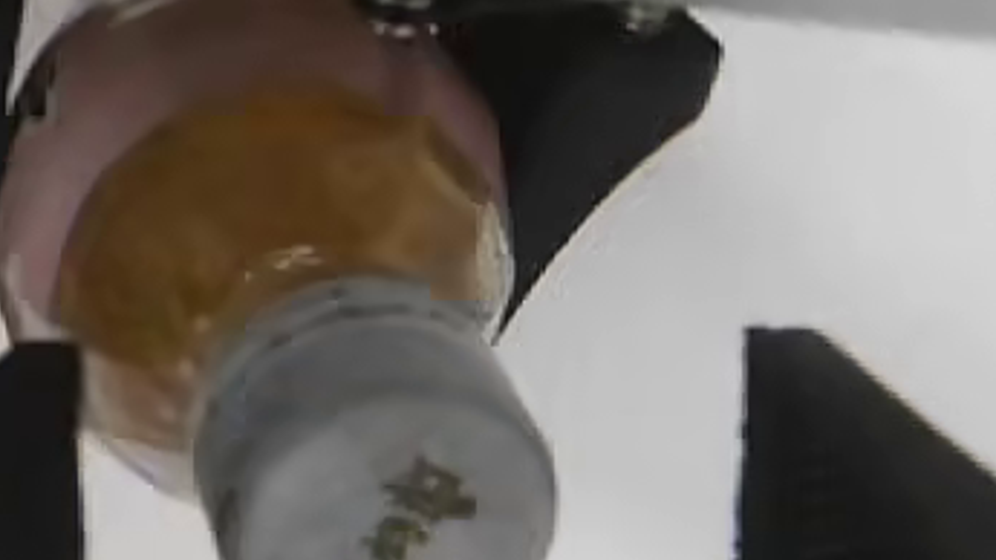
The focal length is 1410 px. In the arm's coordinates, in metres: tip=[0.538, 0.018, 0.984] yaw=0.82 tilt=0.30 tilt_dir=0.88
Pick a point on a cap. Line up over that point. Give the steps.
Cap: at (376, 512)
Going straight down, the gripper lands at: (424, 452)
Error right in the image ~ -0.005 m
Error up in the image ~ -0.003 m
Image right, in the arm's axes = (cos(yaw), sin(yaw)) = (cos(0.82), sin(0.82)) = (0.682, 0.731)
Image up, in the arm's axes = (-sin(yaw), cos(yaw)) = (-0.731, 0.682)
Move = error right * image right + error up * image up = -0.005 * (0.682, 0.731) + (-0.003) * (-0.731, 0.682) = (-0.001, -0.006) m
New position = tip + move = (0.538, 0.018) + (-0.001, -0.006) = (0.537, 0.012) m
Length of the move = sqrt((-0.001)**2 + (-0.006)**2) = 0.006 m
Lined up to begin with (within 0.02 m)? 0.006 < 0.02, so yes
